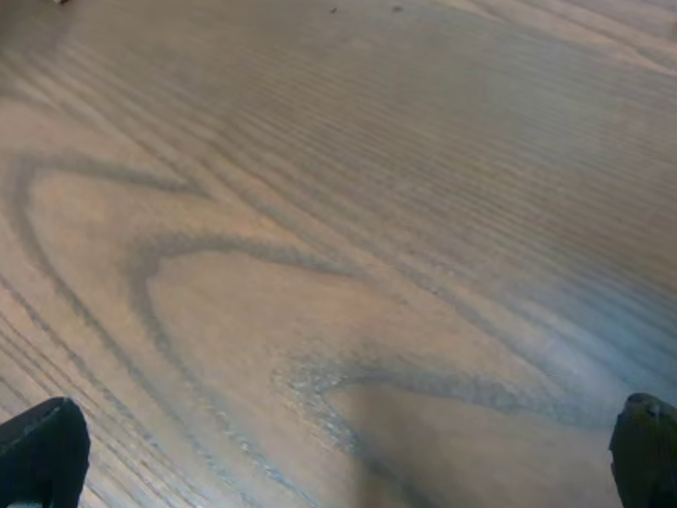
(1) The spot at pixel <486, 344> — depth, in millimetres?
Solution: About 205 millimetres from the camera.
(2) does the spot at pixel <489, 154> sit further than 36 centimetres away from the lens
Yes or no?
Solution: No
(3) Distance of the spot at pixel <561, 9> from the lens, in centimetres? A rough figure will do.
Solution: Looks like 30 centimetres.
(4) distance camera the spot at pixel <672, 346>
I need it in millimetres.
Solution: That's 198 millimetres.
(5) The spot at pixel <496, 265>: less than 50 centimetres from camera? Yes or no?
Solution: Yes
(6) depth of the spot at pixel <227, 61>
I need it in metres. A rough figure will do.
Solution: Roughly 0.31 metres from the viewpoint.
